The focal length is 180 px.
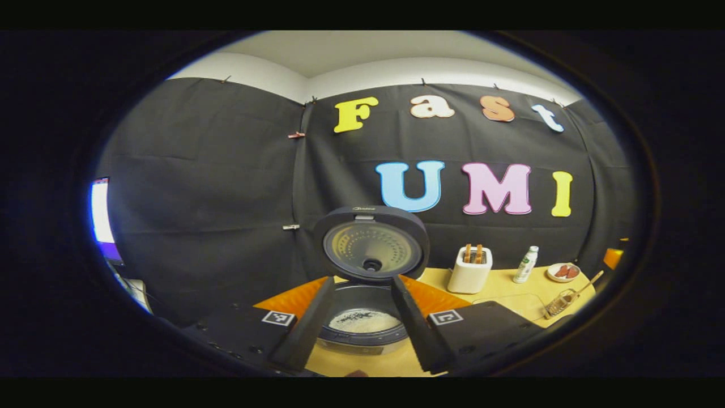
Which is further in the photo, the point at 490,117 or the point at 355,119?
the point at 355,119

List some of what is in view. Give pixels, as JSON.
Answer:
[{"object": "chopstick holder", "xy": [558, 304]}]

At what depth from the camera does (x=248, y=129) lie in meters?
0.784

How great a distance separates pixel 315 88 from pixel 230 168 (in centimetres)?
93.3

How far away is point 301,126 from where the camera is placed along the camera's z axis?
1087 millimetres

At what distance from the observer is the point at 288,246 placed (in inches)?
42.54

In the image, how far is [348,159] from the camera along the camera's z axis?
3.160ft

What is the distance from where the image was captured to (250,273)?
83.2 centimetres

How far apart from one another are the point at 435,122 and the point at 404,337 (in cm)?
100.0

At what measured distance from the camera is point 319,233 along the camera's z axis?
14.39 inches

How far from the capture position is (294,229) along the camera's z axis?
1121 mm

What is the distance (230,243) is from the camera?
2.455ft

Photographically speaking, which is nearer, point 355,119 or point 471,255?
point 471,255

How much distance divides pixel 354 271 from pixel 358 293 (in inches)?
2.96

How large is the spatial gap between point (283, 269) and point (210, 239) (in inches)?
21.00

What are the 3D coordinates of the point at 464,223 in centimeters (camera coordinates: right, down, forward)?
(49.8, 9.0, 78.1)

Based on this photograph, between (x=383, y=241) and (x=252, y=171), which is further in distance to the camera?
(x=252, y=171)

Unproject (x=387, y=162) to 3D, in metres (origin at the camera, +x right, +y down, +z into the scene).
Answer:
(0.127, -0.262, 0.902)
